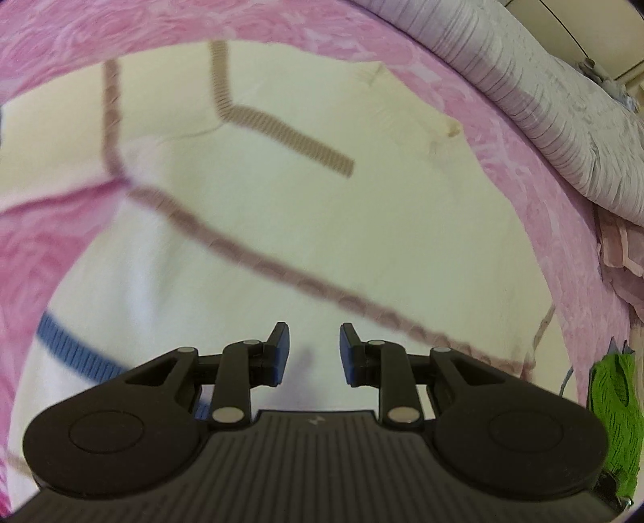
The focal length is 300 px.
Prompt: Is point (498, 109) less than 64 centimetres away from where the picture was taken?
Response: yes

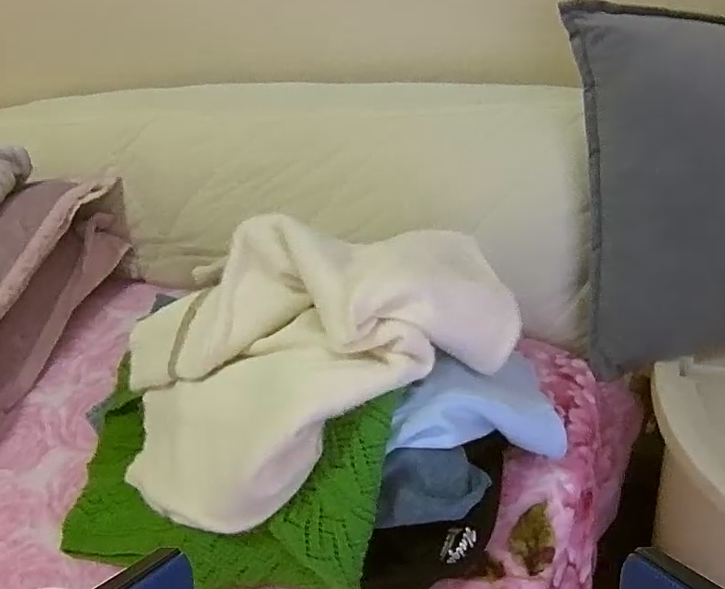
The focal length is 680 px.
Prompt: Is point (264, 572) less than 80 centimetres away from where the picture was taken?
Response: yes

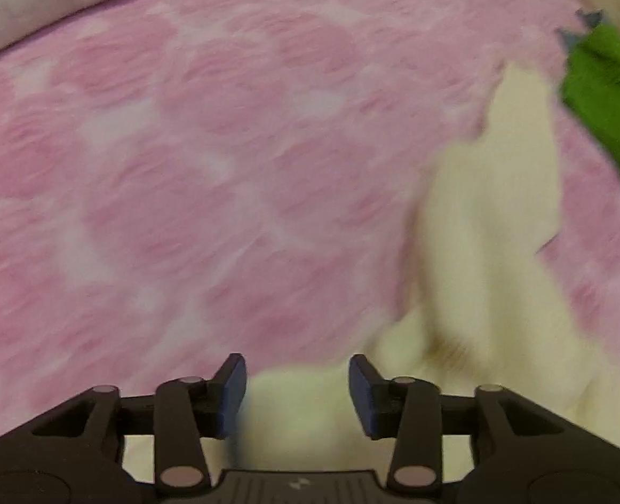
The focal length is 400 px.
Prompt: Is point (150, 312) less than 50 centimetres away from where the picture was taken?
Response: yes

